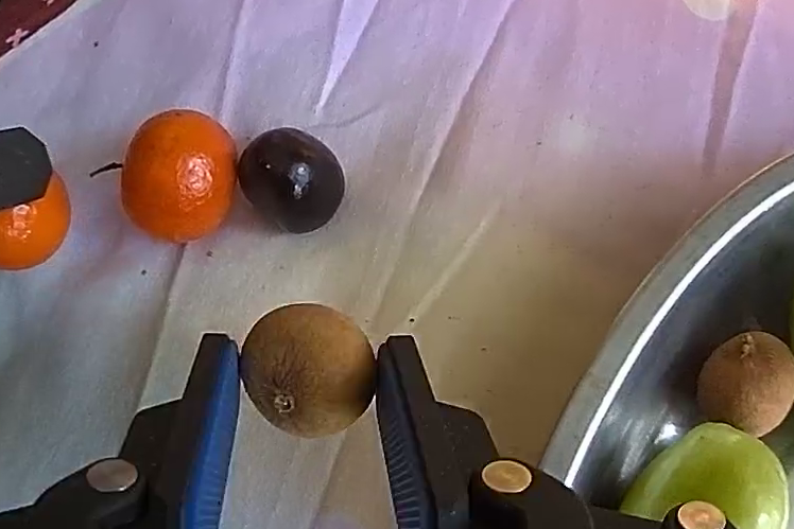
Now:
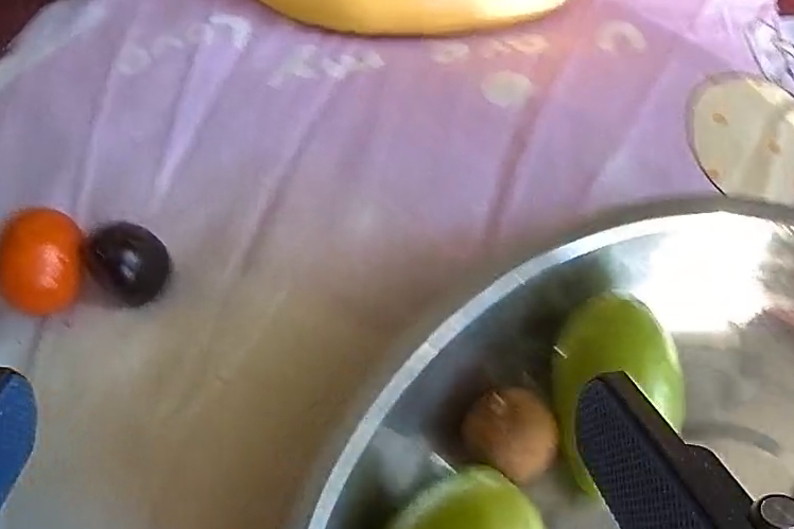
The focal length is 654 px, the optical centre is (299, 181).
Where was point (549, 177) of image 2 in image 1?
[765, 101]
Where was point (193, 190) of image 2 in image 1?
[365, 96]
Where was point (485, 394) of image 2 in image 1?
[735, 335]
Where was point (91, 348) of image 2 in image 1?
[243, 283]
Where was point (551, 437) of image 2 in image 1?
out of view
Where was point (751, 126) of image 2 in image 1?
out of view
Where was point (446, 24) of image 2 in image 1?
out of view
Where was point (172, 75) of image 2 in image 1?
out of view
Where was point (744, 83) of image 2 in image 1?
out of view
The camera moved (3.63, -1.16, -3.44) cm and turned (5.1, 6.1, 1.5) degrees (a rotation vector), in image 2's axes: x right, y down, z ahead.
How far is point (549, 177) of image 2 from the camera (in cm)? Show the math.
Match in image 1: (765, 101)
Lens distortion: too large to triangulate
Depth by eye ≈ 20.8 cm
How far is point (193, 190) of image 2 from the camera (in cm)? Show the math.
Match in image 1: (365, 96)
Lens distortion: small
Corrected for the turn = (365, 96) rotated by (-5.1, -6.1, -1.5) degrees = (293, 154)
Shift in x = 293 - 193 = 100 px
Pixels from centre = 293 - 299 = -6 px
Depth = (focal length × move right - pixels from centre × move ahead) / shift = (654 × 3.63 - (-6) × (-3.44)) / 100 = (2374.02 - 20.64) / 100 = 2353.38 / 100 = 23.5 cm
